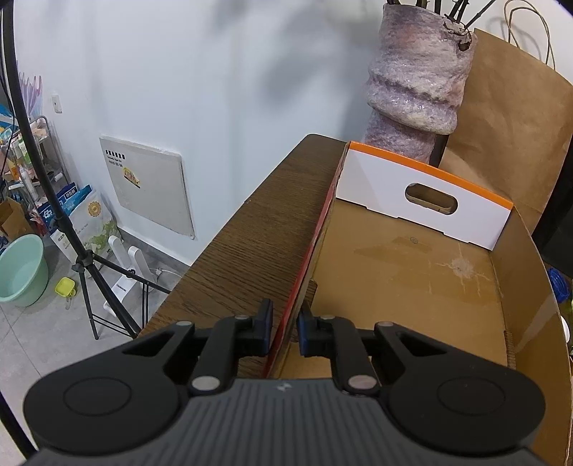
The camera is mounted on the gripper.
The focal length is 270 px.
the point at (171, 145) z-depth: 63.2 cm
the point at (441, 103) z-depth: 24.3 cm
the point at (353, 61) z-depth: 34.7 cm
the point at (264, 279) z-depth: 22.4 cm
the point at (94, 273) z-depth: 54.7 cm
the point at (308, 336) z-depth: 9.4 cm
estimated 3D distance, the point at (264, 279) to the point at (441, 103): 27.6 cm
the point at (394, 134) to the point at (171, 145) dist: 56.3 cm
